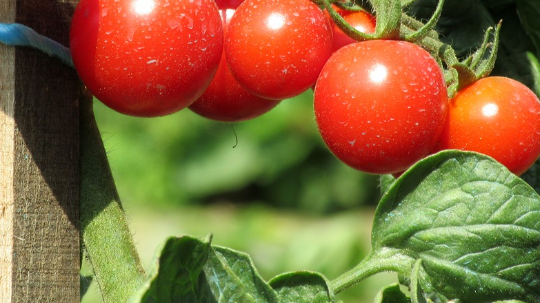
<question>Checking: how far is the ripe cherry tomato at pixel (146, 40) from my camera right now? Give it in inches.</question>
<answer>The ripe cherry tomato at pixel (146, 40) sits about 10.0 inches away.</answer>
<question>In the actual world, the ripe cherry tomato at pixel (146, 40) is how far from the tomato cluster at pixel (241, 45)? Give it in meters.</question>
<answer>Best guess: 0.023 meters.</answer>
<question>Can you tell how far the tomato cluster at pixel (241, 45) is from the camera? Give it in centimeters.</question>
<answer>Roughly 26.8 centimeters.</answer>
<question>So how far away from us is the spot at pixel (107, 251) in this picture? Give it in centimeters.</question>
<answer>That's 27.2 centimeters.</answer>
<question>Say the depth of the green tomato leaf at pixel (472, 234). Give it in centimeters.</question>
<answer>It's 26.7 centimeters away.</answer>
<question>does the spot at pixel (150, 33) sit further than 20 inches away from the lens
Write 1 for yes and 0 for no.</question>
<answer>0</answer>
